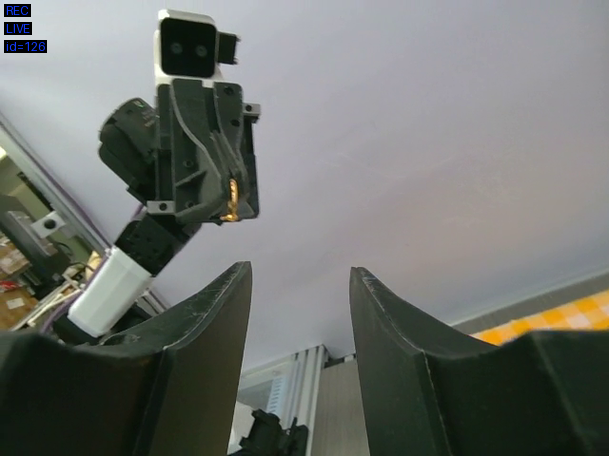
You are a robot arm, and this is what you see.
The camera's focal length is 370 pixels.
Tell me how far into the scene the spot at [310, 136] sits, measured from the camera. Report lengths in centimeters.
Approx. 67.0 cm.
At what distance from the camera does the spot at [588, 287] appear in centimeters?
Approx. 64.1 cm.
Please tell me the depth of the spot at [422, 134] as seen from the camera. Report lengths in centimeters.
Approx. 64.2 cm.
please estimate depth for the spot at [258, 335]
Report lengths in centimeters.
Approx. 91.4 cm.
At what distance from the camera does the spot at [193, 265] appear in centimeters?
Approx. 83.9 cm.
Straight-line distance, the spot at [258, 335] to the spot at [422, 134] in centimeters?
Approx. 59.8 cm.
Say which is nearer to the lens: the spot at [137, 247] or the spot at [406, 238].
The spot at [137, 247].
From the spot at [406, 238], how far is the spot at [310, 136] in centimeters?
Approx. 27.6 cm.
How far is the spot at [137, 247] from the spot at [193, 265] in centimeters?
Approx. 46.9 cm.
